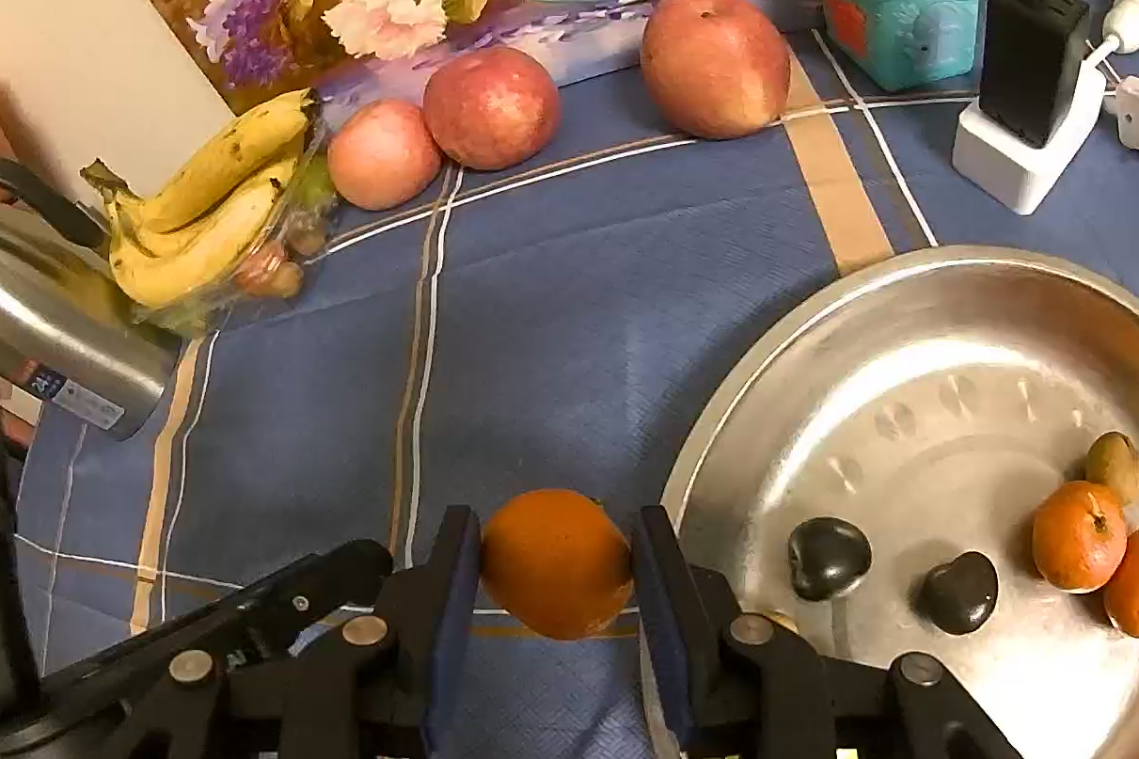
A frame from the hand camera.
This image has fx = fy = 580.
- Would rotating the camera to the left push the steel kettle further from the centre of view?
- no
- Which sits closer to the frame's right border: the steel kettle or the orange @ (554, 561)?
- the orange
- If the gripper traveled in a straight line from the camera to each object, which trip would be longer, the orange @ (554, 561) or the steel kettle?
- the steel kettle
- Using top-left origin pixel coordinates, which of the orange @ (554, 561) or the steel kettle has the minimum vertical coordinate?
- the steel kettle
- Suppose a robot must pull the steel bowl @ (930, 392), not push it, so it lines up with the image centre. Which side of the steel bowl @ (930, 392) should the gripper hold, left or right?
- left
